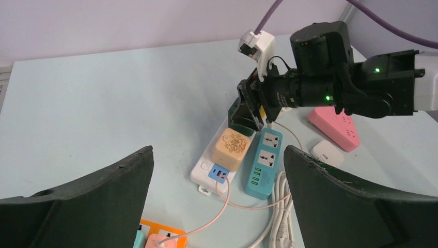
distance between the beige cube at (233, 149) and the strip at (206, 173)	0.076 meters
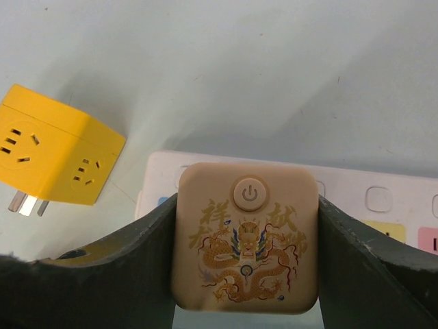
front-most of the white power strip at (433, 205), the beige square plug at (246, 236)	the beige square plug
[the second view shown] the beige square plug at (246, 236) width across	0.054 meters
